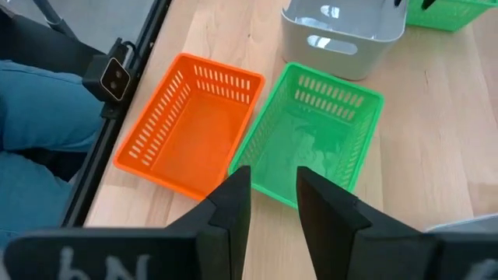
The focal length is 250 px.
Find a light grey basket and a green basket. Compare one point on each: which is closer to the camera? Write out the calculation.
Light grey basket: pixel (353, 27), depth ≈ 38.2 cm
Green basket: pixel (312, 131), depth ≈ 31.7 cm
Compare the depths: 31.7 < 38.2
Closer to the camera: green basket
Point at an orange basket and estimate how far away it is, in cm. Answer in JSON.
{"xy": [179, 146], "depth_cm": 31.4}
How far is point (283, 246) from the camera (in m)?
0.264
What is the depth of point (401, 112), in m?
0.321
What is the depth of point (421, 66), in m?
0.349
